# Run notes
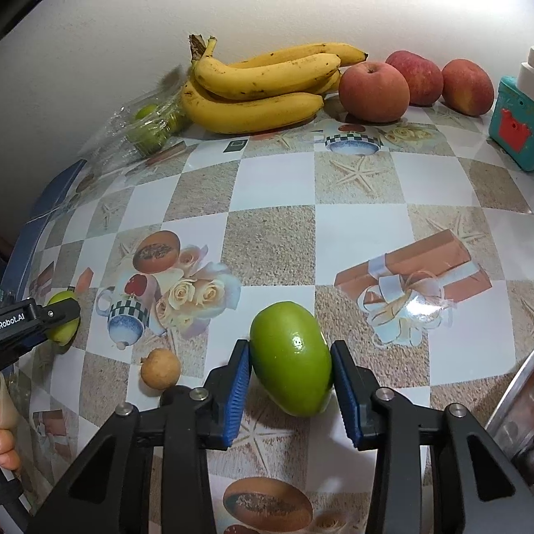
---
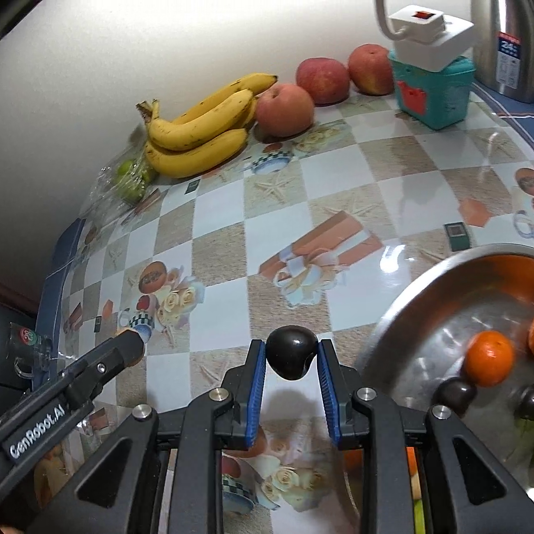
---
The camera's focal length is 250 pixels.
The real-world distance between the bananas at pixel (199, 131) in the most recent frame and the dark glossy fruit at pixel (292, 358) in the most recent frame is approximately 12 inches.
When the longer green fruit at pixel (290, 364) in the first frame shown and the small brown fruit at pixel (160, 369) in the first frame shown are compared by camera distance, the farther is the small brown fruit.
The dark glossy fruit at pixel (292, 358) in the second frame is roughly 1 inch across.
